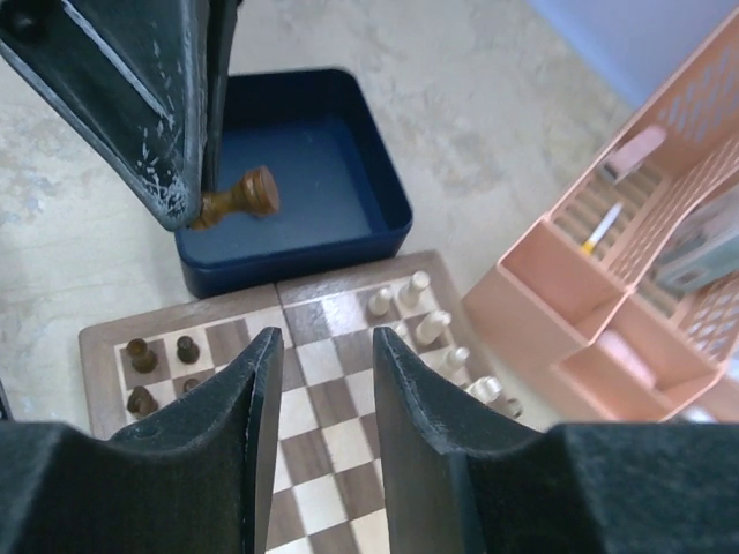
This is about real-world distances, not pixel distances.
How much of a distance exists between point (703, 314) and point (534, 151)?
0.224 metres

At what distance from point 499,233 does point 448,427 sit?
432mm

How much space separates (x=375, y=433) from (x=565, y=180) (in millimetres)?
348

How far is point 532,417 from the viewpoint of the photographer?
1.342 ft

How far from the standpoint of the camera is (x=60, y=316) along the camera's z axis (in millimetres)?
358

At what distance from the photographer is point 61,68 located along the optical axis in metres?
0.146

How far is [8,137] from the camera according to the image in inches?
16.32

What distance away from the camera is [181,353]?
1.081 feet

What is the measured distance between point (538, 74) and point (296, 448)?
0.518 metres

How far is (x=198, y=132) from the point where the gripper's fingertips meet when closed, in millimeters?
76

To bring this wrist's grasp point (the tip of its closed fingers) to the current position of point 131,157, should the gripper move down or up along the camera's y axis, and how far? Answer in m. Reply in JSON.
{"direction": "up", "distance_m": 0.056}

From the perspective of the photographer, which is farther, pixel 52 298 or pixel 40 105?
pixel 40 105

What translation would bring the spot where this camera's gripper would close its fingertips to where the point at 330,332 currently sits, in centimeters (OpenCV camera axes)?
(-1.7, 2.4, 22.6)

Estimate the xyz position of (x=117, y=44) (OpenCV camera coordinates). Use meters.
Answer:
(-0.076, -0.070, 0.146)

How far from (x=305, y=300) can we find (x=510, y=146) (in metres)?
0.302

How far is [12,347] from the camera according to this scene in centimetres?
34.0

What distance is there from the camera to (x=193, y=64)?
0.481ft

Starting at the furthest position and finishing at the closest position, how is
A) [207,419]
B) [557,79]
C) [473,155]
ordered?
[557,79], [473,155], [207,419]

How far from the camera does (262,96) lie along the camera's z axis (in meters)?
0.454

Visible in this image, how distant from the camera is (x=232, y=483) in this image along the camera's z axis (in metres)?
0.063

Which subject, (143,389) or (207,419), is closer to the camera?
(207,419)

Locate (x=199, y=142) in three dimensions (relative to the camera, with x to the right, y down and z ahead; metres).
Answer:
(-0.054, -0.043, 0.156)

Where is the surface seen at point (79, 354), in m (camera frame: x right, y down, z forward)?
(-0.212, 0.057, 0.349)

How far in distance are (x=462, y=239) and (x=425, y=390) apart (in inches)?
15.41

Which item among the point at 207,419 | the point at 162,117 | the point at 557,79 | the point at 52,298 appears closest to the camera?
the point at 207,419

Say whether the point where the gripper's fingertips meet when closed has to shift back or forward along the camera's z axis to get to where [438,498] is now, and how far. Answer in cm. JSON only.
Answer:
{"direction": "back", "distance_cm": 9.7}

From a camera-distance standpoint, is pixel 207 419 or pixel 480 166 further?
pixel 480 166
